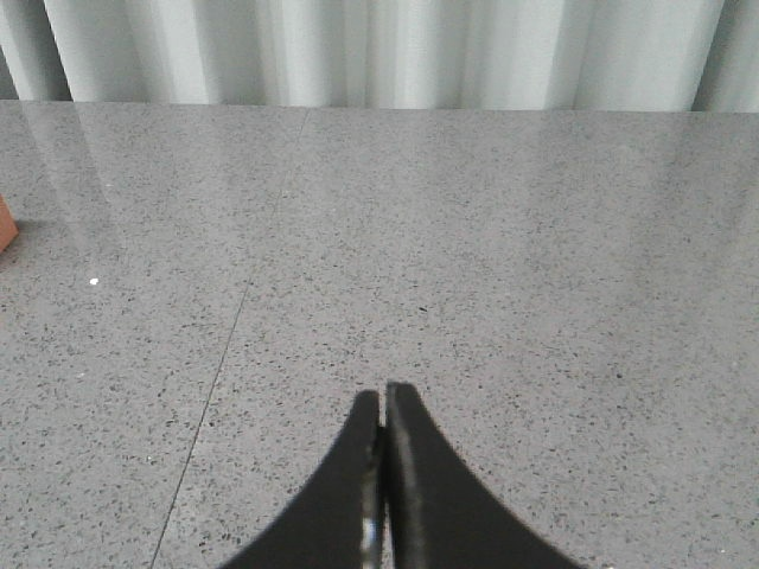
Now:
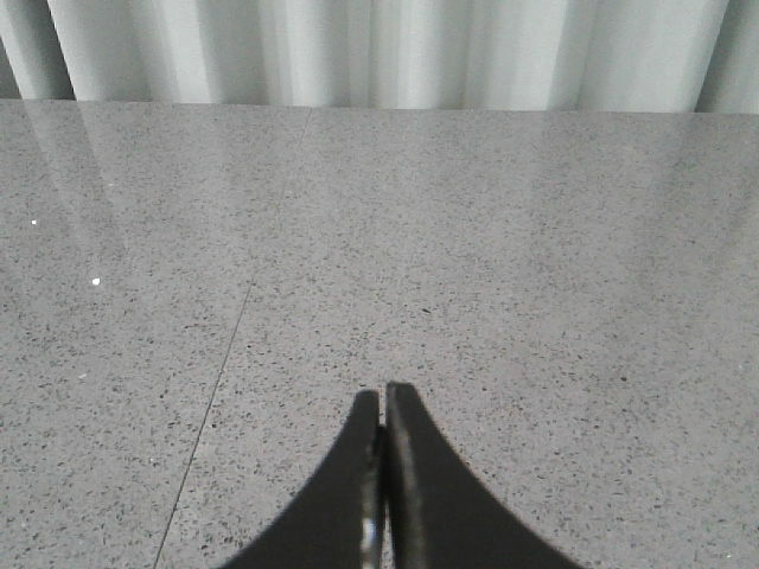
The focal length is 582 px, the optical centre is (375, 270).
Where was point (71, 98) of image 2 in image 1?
[68, 100]
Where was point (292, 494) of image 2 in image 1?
[289, 492]
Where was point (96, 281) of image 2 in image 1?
[94, 281]
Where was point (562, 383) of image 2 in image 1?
[558, 380]
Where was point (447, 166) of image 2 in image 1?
[444, 166]
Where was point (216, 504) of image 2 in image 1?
[214, 501]
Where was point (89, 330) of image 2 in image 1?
[87, 329]
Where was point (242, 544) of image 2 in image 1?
[240, 541]
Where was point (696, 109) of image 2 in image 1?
[692, 108]
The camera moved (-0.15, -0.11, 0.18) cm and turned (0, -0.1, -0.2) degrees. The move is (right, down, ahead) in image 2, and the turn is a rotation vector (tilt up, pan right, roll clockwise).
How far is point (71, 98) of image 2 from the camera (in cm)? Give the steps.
Match in image 1: (68, 100)
Lens distortion: small
With the camera's turn undone = (68, 100) rotated by (0, 0.1, 0.2) degrees = (70, 99)
Shift in x = 70 − 71 = -1 px, too small to triangulate
Estimated depth ≈ 72.2 cm
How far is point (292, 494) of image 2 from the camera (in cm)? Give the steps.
Match in image 1: (289, 492)
Lens distortion: small
With the camera's turn undone = (289, 492) rotated by (0, 0.1, 0.2) degrees = (289, 492)
Shift in x = 289 − 292 = -3 px, too small to triangulate
Estimated depth ≈ 28.5 cm
